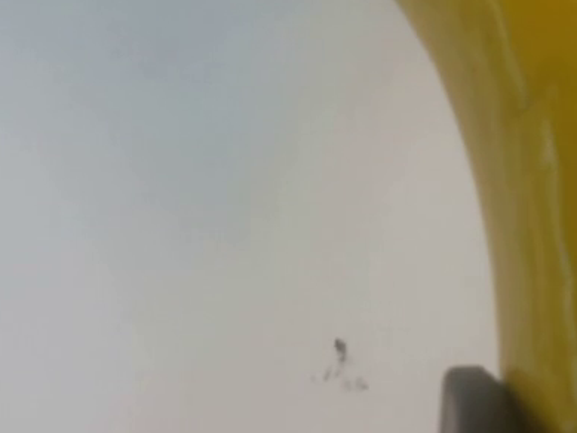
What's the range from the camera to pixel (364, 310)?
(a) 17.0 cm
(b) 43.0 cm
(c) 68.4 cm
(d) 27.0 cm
d
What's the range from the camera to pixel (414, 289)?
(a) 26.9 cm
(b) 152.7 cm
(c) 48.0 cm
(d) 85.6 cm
a
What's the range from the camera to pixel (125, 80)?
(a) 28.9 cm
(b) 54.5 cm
a
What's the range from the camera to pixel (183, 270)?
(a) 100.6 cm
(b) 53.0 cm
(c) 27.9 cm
c
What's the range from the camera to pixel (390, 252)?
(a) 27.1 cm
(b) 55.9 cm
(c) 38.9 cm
a
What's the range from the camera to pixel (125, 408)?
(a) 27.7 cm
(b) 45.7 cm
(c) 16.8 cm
a
